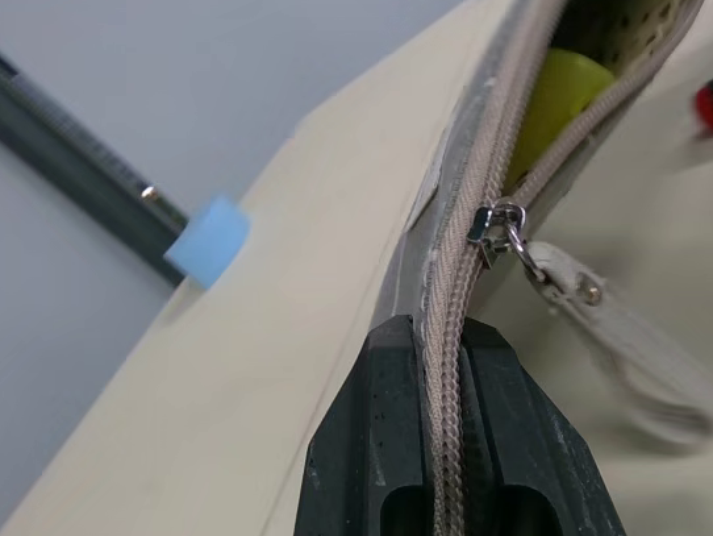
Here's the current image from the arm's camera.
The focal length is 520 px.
Question: how far away is the pouch near (451, 271) from the camera in this shot
Answer in inches.
Answer: roughly 3.1in

Question: What's the z-distance of the zipper slider near (493, 224) from the camera in inches?
Answer: roughly 3.2in

Question: Depth of the spot at (395, 368) from the viewer in inches?
Answer: roughly 2.8in

Question: Let me check the distance from the spot at (496, 163) to the zipper slider near (493, 224). Answer in inches.
Answer: roughly 0.5in

Question: Which has the lower depth value, the spot at (604, 499) or the spot at (23, 202)?
Answer: the spot at (604, 499)

